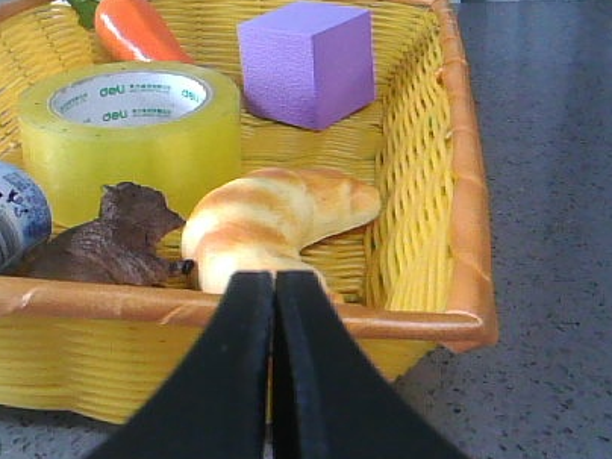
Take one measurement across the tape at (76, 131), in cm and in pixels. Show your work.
Actual span ≈ 10.3 cm
Opposite edges: (23, 151), (240, 131)
Span in pixels = √((240 − 23)² + (151 − 131)²) = 218 px
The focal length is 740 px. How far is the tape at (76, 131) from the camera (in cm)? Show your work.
Depth = focal length × actual span / span in pixels = 740 × 10.3 / 218 = 35.0 cm
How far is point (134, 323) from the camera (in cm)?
19.3
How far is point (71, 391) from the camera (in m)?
0.231
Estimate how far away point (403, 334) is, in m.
0.177
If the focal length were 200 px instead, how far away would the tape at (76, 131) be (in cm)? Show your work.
Depth = focal length × actual span / span in pixels = 200 × 10.3 / 218 = 9.4 cm
